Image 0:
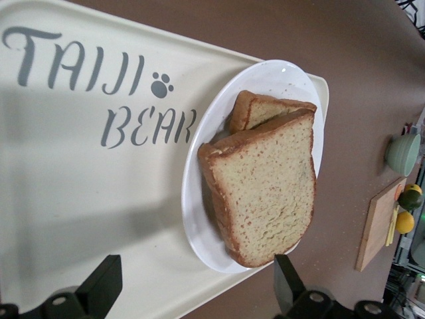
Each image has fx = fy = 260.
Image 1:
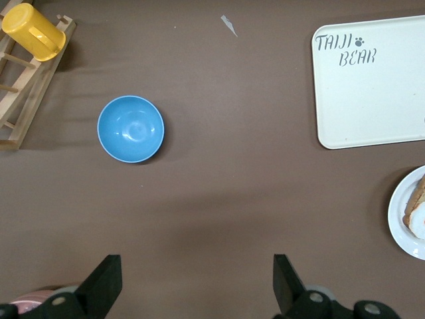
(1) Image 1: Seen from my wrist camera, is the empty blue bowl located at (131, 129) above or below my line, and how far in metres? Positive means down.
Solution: -0.10
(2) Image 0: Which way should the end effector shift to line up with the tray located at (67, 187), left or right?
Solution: left
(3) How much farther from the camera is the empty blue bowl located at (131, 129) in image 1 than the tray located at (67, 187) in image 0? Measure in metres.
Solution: 0.38
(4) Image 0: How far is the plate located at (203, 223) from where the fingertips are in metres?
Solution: 0.07
